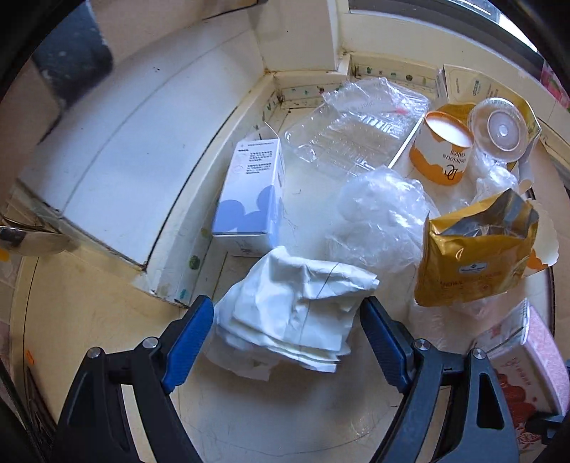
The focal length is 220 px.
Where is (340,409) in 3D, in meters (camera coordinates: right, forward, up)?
(0.034, 0.102, -0.102)

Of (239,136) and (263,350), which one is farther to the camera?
(239,136)

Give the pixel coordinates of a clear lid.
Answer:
(499,128)

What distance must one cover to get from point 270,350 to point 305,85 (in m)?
0.27

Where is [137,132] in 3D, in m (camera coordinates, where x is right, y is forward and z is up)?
(-0.084, 0.094, 0.063)

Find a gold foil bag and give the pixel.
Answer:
(477,249)

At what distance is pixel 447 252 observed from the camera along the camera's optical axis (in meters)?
0.07

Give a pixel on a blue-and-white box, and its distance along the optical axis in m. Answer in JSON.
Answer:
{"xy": [249, 199], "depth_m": 0.134}

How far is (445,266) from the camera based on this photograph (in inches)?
2.92

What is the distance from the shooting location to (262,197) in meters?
0.13

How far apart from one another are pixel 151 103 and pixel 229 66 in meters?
0.10

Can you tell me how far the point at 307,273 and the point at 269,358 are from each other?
49mm

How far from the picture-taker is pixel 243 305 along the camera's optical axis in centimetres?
10.2

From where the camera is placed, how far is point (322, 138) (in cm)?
19.8

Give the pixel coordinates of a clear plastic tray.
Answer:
(342, 139)

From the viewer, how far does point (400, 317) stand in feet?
0.39

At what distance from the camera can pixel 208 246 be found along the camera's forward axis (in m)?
0.16

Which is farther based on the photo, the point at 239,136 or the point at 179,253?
the point at 239,136

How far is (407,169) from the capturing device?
16.6cm

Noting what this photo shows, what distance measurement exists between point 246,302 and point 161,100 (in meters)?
0.13

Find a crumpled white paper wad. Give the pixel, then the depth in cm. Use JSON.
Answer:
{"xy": [292, 310], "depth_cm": 10.1}

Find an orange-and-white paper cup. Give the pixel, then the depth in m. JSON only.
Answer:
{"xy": [442, 150], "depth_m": 0.127}

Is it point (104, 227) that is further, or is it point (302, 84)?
point (302, 84)
